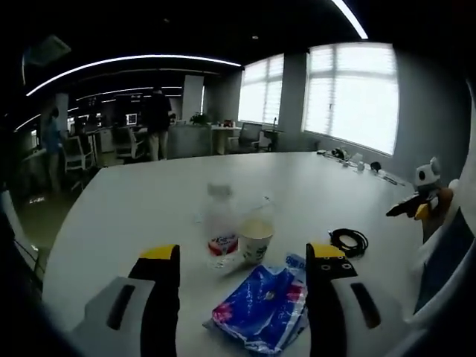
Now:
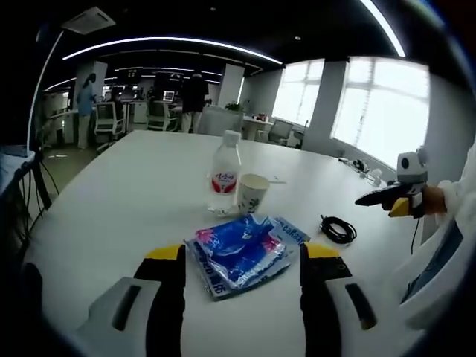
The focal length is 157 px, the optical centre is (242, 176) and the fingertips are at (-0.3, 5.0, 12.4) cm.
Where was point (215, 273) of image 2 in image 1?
[254, 350]
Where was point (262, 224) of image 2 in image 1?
[281, 275]
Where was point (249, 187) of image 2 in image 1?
[253, 239]
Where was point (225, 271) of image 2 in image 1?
[264, 343]
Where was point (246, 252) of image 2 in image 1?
[275, 315]
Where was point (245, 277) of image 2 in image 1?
[281, 341]
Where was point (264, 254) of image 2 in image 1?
[292, 310]
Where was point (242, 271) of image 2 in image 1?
[278, 337]
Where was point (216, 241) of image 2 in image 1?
[240, 315]
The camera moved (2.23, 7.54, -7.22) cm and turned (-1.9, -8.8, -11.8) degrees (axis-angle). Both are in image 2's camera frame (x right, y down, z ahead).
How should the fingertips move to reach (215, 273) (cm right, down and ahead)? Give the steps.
In image 1: (254, 350)
Lens distortion: too large to triangulate
Depth by eye ≈ 18.8 cm
Right of the camera ≈ -3.8 cm
Down from the camera ≈ 13.5 cm
Offset = (right, down, depth) − fingertips = (-3.8, 13.5, 18.8) − (-0.3, 5.0, 12.4) = (-3.5, 8.5, 6.4) cm
Between the fingers? no
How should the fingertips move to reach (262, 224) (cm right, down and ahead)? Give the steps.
In image 1: (281, 275)
Lens distortion: too large to triangulate
Depth by eye ≈ 26.0 cm
Right of the camera ≈ 3.3 cm
Down from the camera ≈ 8.3 cm
Offset = (right, down, depth) − fingertips = (3.3, 8.3, 26.0) − (-0.3, 5.0, 12.4) = (3.6, 3.3, 13.6) cm
Between the fingers? no
